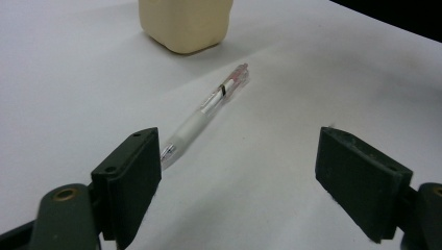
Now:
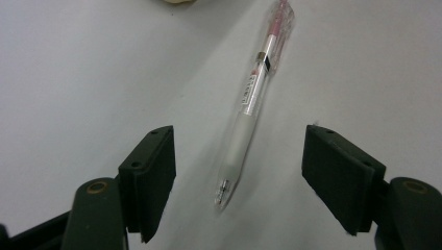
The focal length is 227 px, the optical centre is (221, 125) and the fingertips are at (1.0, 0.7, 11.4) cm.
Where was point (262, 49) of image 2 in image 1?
[222, 83]
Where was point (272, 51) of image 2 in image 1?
[229, 88]
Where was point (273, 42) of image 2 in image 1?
[231, 83]
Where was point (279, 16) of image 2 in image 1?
[239, 71]
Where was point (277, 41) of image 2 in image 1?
[235, 84]
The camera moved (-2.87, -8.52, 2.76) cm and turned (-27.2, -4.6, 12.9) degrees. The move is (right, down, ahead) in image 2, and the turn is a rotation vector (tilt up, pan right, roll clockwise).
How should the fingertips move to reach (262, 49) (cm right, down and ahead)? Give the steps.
Same point in image 1: (222, 83)
Lens distortion: small
Without the rotation = (222, 83) rotated by (27.2, 4.6, -12.9) degrees = (217, -51)
Parallax in y = -51 - 49 = -100 px
Pixels from centre = -51 - 125 = -176 px
Depth = (focal length · move down - pixels from centre · move ahead) / parallax = (227 · (-8.52) - (-176) · 2.76) / (-100) = (-1934.04 - (-485.76)) / (-100) = -1448.28 / (-100) = 14.5 cm
Right of the camera = (x - centre x) · depth / focal length = (262 - 221) · 14.5 / 227 = 2.6 cm
Down from the camera = (y - centre y) · depth / focal length = (49 - 125) · 14.5 / 227 = -4.9 cm
Offset = (right, down, depth) - fingertips = (2.6, -4.9, 14.5) - (1.0, 0.7, 11.4) = (1.6, -5.6, 3.1) cm
Would closing now pinch that exact spot? no
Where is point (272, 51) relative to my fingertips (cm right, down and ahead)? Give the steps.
Same point in image 1: (229, 88)
Lens distortion: small
Without the rotation = (229, 88) rotated by (27.2, 4.6, -12.9) degrees = (227, -46)
Parallax in y = -46 - 51 = -97 px
Pixels from centre = -46 - 125 = -171 px
Depth = (focal length · move down - pixels from centre · move ahead) / parallax = (227 · (-8.52) - (-171) · 2.76) / (-97) = (-1934.04 - (-471.96)) / (-97) = -1462.08 / (-97) = 15.1 cm
Right of the camera = (x - centre x) · depth / focal length = (272 - 221) · 15.1 / 227 = 3.4 cm
Down from the camera = (y - centre y) · depth / focal length = (51 - 125) · 15.1 / 227 = -4.9 cm
Offset = (right, down, depth) - fingertips = (3.4, -4.9, 15.1) - (1.0, 0.7, 11.4) = (2.4, -5.6, 3.7) cm
Would closing now pinch that exact spot? no
